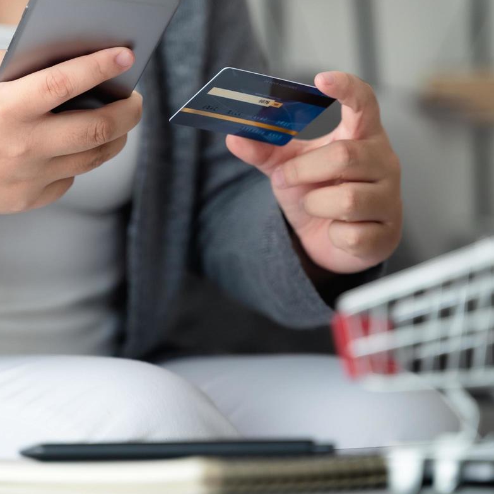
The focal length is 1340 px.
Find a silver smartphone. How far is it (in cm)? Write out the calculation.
Pixel: (89, 28)
Edges: (7, 50), (178, 4)
Apparent size = √((178 − 7)² + (50 − 4)²) = 177 px
Real size ≈ 8.6 cm
Distance = focal length × real size ÷ apparent size = 1340 × 8.6 ÷ 177 = 65.1 cm
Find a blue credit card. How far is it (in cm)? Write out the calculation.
Pixel: (252, 106)
Edges: (169, 118), (329, 106)
Apparent size = √((329 − 169)² + (118 − 106)²) = 160 px
Real size ≈ 8.1 cm
Distance = focal length × real size ÷ apparent size = 1340 × 8.1 ÷ 160 = 67.8 cm
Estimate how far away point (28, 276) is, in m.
0.916
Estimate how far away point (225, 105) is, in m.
0.675
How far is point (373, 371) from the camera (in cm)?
66.2
